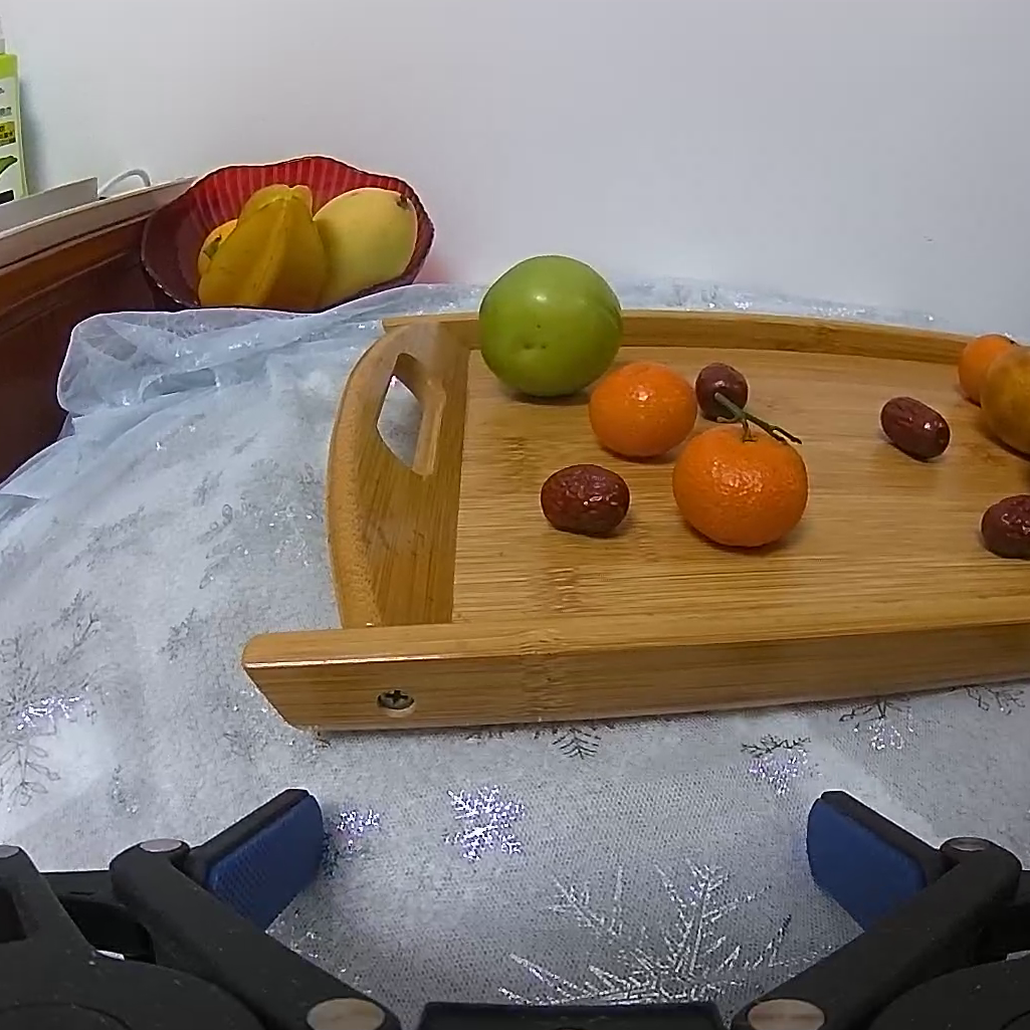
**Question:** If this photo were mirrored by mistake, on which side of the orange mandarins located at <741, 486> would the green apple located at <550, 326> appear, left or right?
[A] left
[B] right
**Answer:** B

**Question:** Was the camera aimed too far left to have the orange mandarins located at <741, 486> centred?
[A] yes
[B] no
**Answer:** A

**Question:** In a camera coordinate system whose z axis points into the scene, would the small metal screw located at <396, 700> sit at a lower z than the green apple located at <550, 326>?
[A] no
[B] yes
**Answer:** B

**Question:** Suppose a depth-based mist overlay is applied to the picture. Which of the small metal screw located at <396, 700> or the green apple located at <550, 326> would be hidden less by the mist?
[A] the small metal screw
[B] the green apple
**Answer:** A

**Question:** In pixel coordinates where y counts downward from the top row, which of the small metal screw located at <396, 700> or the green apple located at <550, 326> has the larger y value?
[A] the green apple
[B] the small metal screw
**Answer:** B

